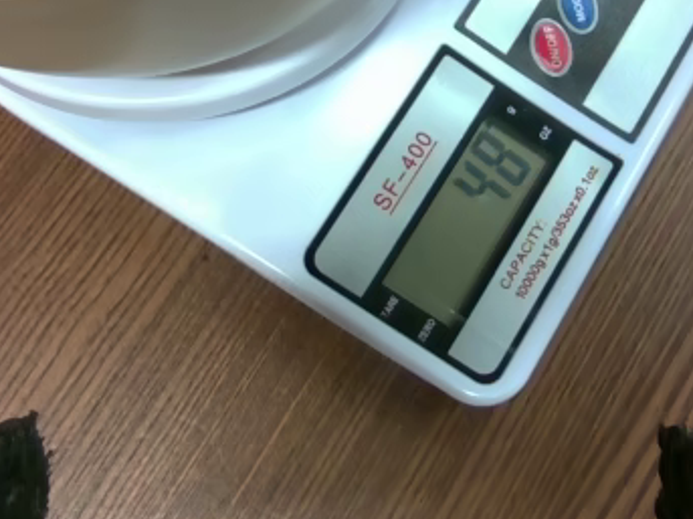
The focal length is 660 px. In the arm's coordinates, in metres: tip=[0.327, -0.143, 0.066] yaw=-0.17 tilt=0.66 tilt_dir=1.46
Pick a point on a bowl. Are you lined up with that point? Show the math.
Bowl: at (160, 13)
Going straight down, the gripper lands at: (375, 418)
Offset right in the image ~ -0.030 m
Offset up in the image ~ 0.064 m
Image right, in the arm's axes = (cos(yaw), sin(yaw)) = (cos(-0.17), sin(-0.17)) = (0.986, -0.169)
Image up, in the arm's axes = (-sin(yaw), cos(yaw)) = (0.169, 0.986)
Move = offset right * image right + offset up * image up = -0.030 * (0.986, -0.169) + 0.064 * (0.169, 0.986) = (-0.019, 0.068) m
Goal = tip + move = (0.327, -0.143) + (-0.019, 0.068) = (0.308, -0.075) m
Length of the move = sqrt((-0.019)**2 + 0.068**2) = 0.071 m
Lined up (within 0.02 m)? 0.071 >= 0.02, so no
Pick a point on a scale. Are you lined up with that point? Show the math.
Scale: at (403, 156)
Going straight down, the gripper lands at: (375, 418)
Offset right in the image ~ 0.007 m
Offset up in the image ~ 0.065 m
Image right, in the arm's axes = (cos(yaw), sin(yaw)) = (cos(-0.17), sin(-0.17)) = (0.986, -0.169)
Image up, in the arm's axes = (-sin(yaw), cos(yaw)) = (0.169, 0.986)
Move = offset right * image right + offset up * image up = 0.007 * (0.986, -0.169) + 0.065 * (0.169, 0.986) = (0.018, 0.063) m
Goal = tip + move = (0.327, -0.143) + (0.018, 0.063) = (0.345, -0.080) m
Length of the move = sqrt(0.018**2 + 0.063**2) = 0.066 m
Lined up (within 0.02 m)? 0.066 >= 0.02, so no
